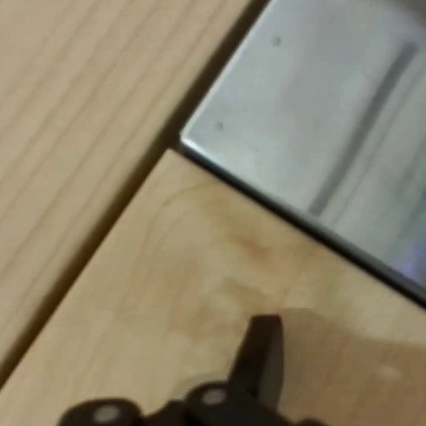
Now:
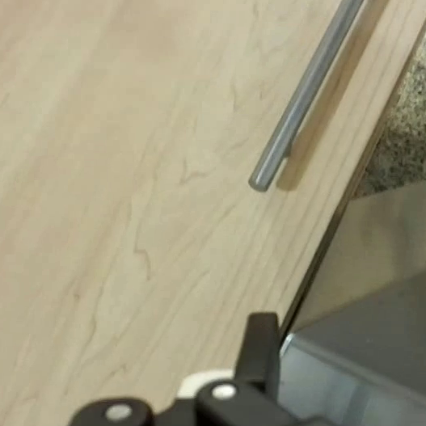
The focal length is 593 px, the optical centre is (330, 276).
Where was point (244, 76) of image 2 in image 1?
out of view
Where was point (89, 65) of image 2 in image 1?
out of view
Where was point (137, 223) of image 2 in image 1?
out of view
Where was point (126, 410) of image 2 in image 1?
on the gripper
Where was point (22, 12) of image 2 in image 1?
out of view
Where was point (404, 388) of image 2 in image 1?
out of view
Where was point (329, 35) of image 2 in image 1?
out of view
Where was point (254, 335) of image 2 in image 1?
on the gripper
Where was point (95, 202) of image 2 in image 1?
out of view
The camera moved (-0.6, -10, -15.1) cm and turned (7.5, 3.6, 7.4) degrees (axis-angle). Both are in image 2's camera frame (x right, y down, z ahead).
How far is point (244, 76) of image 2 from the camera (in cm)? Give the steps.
Match in image 1: out of view, so can't triangulate
Depth ≈ 36.3 cm
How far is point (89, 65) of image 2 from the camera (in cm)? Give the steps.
Match in image 1: out of view, so can't triangulate
Depth ≈ 35.1 cm
